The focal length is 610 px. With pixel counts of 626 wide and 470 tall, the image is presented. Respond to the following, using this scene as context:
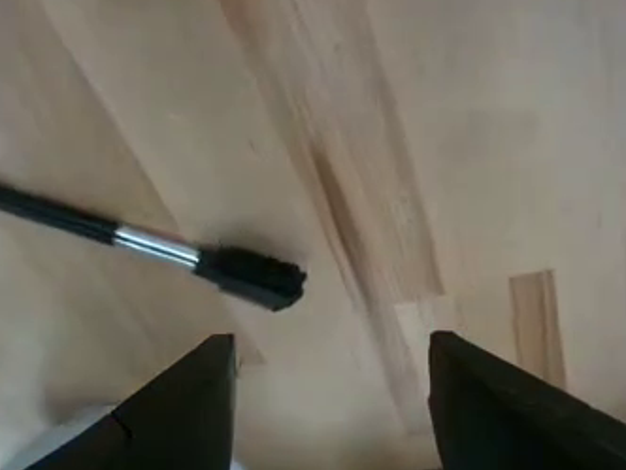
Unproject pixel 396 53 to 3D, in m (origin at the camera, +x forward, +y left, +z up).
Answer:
(0.126, -0.017, 0.036)

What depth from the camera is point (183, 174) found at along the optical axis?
144mm

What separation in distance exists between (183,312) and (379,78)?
87 millimetres

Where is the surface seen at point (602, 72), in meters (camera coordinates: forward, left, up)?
(0.129, -0.059, 0.033)

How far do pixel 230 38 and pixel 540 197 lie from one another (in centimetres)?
8.1

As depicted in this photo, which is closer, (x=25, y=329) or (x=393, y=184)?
(x=393, y=184)

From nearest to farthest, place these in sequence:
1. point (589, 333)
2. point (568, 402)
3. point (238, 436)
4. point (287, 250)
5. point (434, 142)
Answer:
point (568, 402)
point (434, 142)
point (287, 250)
point (589, 333)
point (238, 436)

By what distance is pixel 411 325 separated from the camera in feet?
0.587

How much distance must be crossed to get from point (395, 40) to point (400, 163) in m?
0.029

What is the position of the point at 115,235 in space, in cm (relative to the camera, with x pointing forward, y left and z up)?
(15.1, 4.9, 0.0)

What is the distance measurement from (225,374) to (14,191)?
87mm

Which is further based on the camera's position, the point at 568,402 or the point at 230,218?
the point at 230,218

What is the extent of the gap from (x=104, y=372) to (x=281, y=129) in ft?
0.350

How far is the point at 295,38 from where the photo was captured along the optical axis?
0.404ft

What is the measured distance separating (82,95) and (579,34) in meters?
0.102

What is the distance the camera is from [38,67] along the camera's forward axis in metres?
0.125

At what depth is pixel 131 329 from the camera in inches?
7.05

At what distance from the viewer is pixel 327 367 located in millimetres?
191

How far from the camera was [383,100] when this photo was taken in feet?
0.434

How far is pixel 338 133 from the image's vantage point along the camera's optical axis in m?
0.137

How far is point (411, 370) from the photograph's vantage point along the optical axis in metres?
0.193

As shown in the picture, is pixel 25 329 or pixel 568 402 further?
pixel 25 329

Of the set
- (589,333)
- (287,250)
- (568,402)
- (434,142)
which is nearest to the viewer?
(568,402)
